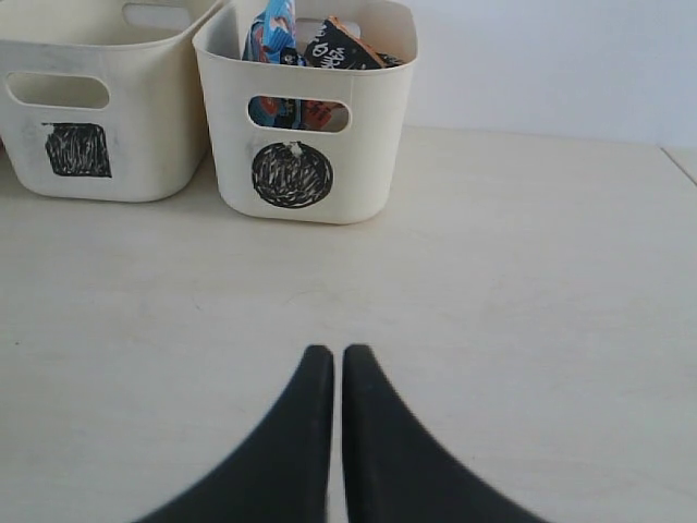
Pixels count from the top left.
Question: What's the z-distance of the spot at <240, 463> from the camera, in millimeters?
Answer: 72 mm.

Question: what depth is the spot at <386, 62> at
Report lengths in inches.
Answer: 19.7 in.

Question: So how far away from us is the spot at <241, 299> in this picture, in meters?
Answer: 0.394 m.

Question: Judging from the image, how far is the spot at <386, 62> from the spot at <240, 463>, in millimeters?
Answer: 472 mm.

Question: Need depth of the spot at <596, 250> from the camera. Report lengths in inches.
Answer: 18.5 in.

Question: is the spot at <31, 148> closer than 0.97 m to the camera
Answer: Yes.

